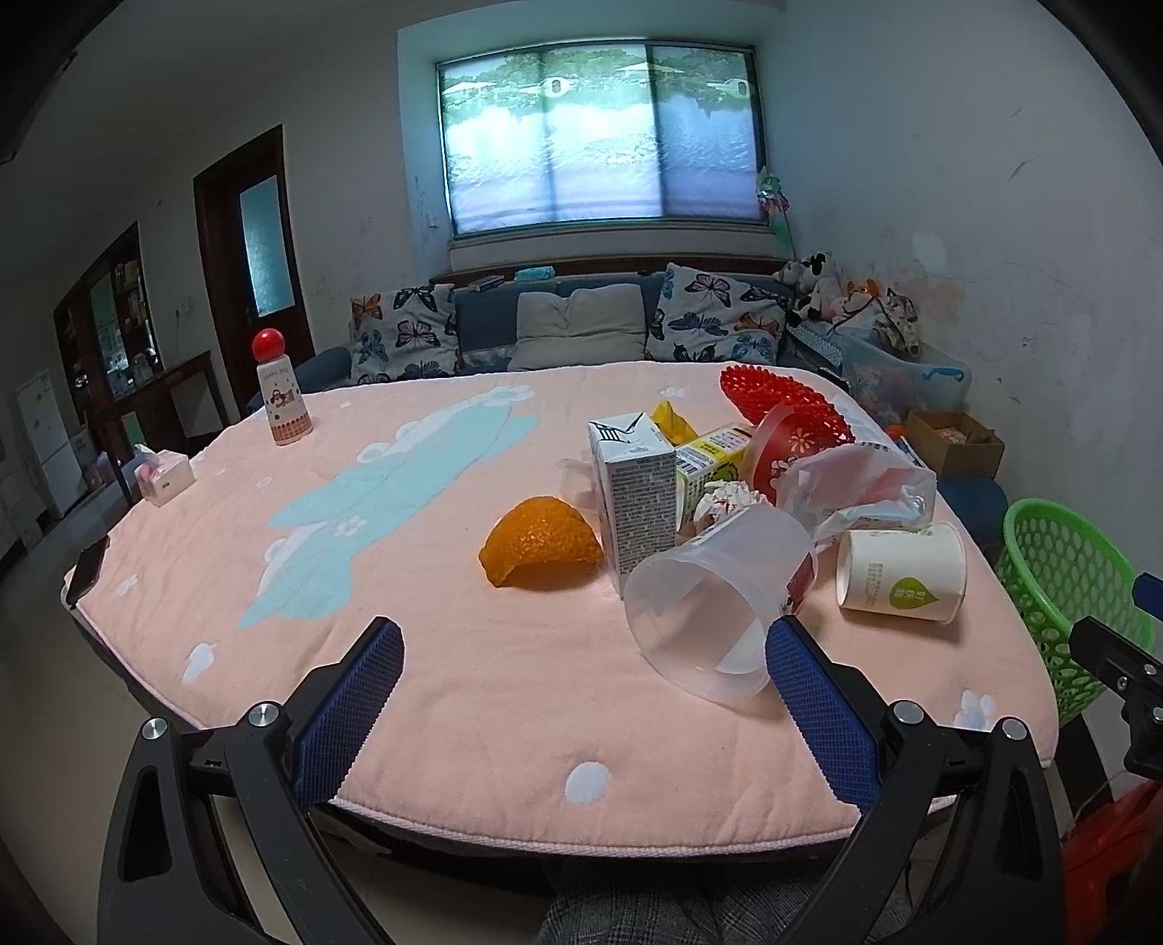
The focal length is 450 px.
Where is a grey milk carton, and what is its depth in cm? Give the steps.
Pixel: (632, 486)
Opposite edges: (603, 505), (677, 494)
Size in pixels = √((677 - 603)² + (505 - 494)²) = 75 px
Actual size ≈ 4.4 cm
Depth = focal length · actual size / size in pixels = 450 · 4.4 / 75 = 26.4 cm
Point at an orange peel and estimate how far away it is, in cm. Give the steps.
Pixel: (541, 542)
Opposite edges: (480, 550), (588, 524)
Size in pixels = √((588 - 480)² + (550 - 524)²) = 111 px
Actual size ≈ 8.3 cm
Depth = focal length · actual size / size in pixels = 450 · 8.3 / 111 = 33.6 cm
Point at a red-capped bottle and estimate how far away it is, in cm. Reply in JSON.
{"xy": [279, 400], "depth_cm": 58.5}
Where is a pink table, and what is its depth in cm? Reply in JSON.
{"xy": [450, 654], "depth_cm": 26.6}
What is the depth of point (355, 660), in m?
0.09
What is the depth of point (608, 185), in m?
2.31
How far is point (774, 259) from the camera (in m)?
2.09
